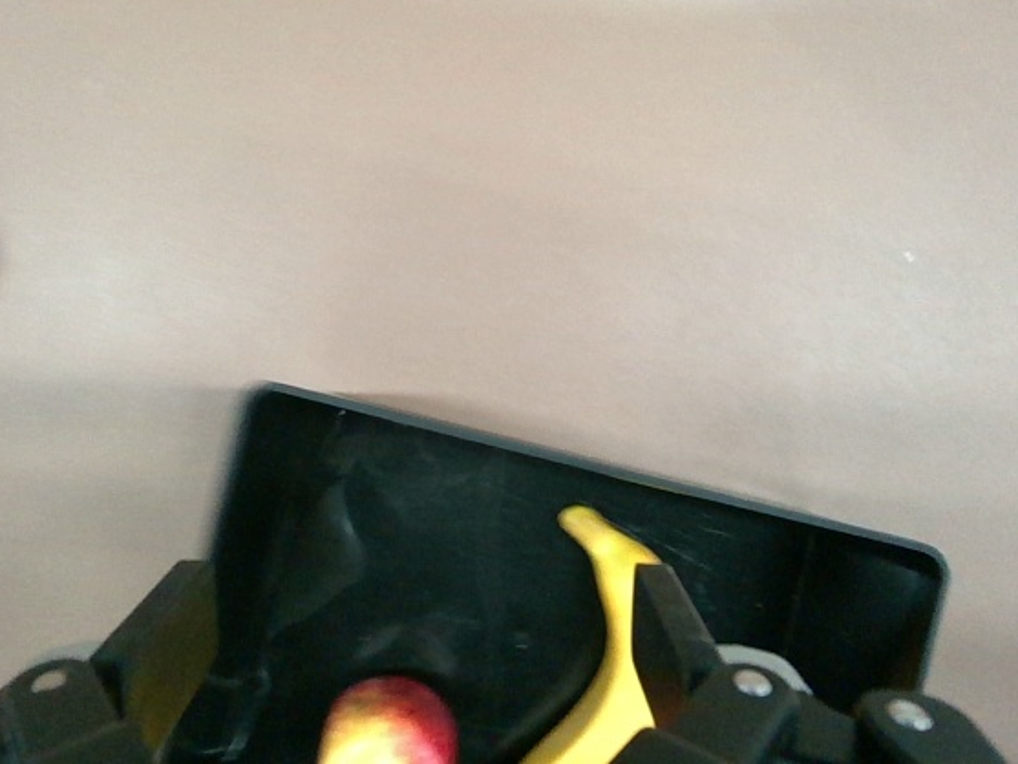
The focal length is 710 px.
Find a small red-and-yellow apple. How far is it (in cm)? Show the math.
Pixel: (390, 726)
Edges: (326, 720), (454, 720)
Apparent size = 454 - 326 = 128 px
Actual size ~ 6.6 cm
Depth = focal length * actual size / apparent size = 710 * 6.6 / 128 = 36.6 cm
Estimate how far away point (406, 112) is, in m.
0.414
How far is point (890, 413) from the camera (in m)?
0.407
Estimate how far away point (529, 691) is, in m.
0.404
